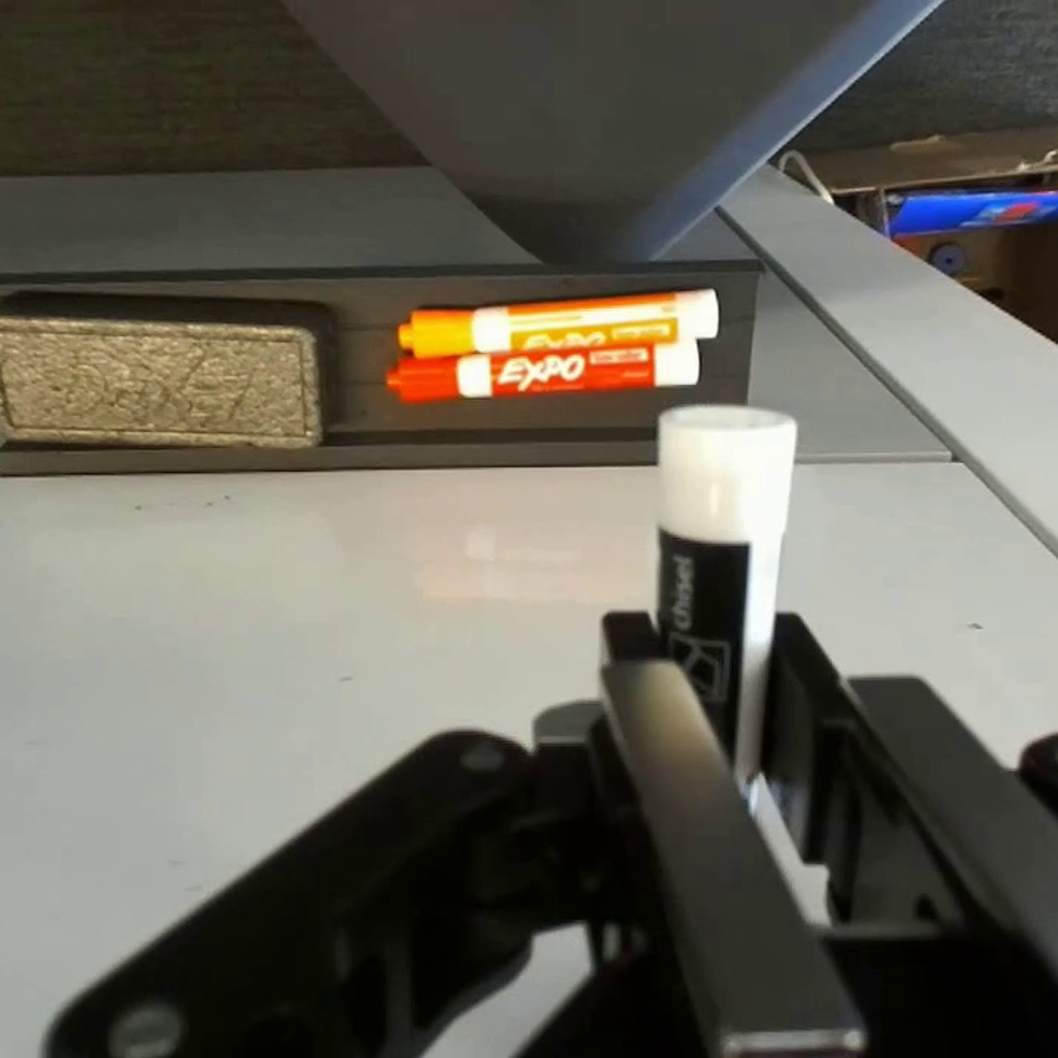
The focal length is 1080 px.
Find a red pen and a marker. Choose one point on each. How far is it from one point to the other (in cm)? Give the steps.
Red pen: at (478, 376), depth ≈ 42.4 cm
Marker: at (725, 445), depth ≈ 13.9 cm
Gap across the image ≈ 6.5 cm
Depth gap = 42.4 − 13.9 = 28.5 cm
Distance = √(gap across the image² + depth gap²) = √(6.5² + 28.5²) = 29.2 cm
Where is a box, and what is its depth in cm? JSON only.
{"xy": [1032, 262], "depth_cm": 120.7}
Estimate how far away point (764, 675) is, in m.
0.154
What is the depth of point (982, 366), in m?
0.550
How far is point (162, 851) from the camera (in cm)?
24.5
